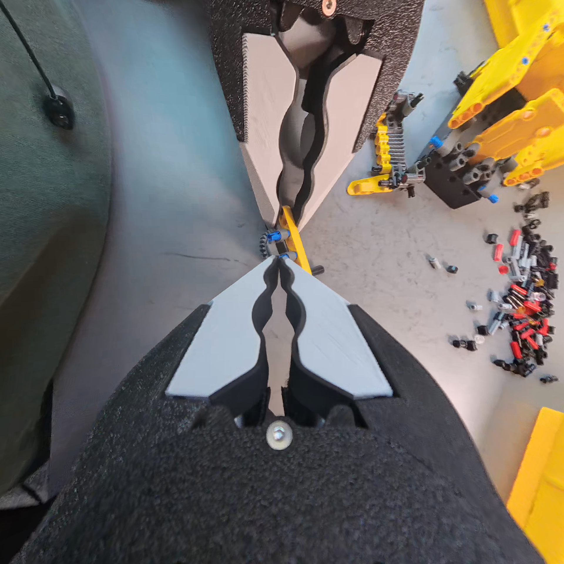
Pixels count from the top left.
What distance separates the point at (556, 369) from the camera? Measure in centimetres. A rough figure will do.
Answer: 24 centimetres
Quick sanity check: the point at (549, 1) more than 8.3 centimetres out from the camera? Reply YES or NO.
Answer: YES
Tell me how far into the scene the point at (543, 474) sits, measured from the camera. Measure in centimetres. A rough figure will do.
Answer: 19 centimetres
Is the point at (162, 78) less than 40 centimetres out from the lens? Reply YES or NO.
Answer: YES
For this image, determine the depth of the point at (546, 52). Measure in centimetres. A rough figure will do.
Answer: 17 centimetres
